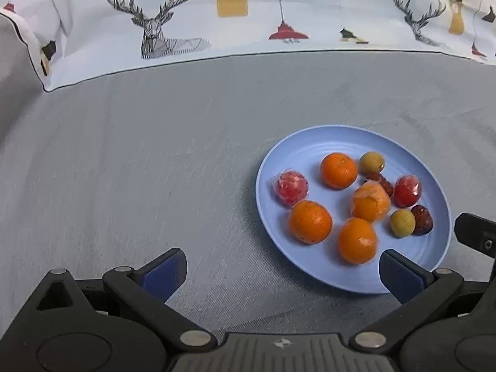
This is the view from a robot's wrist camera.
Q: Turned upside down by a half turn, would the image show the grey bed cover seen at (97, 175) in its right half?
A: yes
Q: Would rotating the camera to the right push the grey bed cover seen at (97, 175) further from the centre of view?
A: yes
